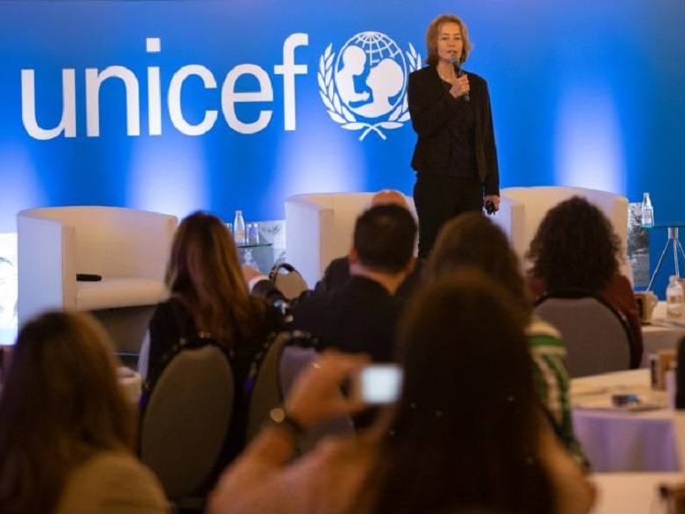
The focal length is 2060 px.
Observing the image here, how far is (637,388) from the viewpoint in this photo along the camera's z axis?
6.42 meters

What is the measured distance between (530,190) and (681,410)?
9664mm

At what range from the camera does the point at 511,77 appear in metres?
15.7

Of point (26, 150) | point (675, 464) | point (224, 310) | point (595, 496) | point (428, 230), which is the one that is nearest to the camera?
point (595, 496)

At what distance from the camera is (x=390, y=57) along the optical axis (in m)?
15.5

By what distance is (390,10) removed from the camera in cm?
1548

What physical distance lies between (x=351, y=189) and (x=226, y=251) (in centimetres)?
898

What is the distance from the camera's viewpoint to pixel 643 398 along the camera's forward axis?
614cm

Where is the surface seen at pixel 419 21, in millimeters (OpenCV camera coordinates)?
(579, -1770, 15491)

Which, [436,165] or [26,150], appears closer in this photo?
[436,165]

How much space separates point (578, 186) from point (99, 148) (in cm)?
369

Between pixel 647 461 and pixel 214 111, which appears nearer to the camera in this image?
pixel 647 461

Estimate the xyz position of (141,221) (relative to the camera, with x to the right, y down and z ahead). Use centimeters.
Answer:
(-132, -23, 1358)

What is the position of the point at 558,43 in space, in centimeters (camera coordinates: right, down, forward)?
(165, -163, 1572)

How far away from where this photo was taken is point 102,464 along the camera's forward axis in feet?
10.6

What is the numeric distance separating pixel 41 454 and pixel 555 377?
1.87 m

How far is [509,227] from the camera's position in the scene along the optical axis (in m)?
14.1

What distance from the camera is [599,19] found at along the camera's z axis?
619 inches

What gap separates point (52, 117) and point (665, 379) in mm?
9377

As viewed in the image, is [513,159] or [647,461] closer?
[647,461]

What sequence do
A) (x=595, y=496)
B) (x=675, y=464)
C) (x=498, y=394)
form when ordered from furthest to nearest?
(x=675, y=464) > (x=595, y=496) > (x=498, y=394)

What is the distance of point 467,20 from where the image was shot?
1563 centimetres

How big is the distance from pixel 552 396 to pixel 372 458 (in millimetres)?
1977
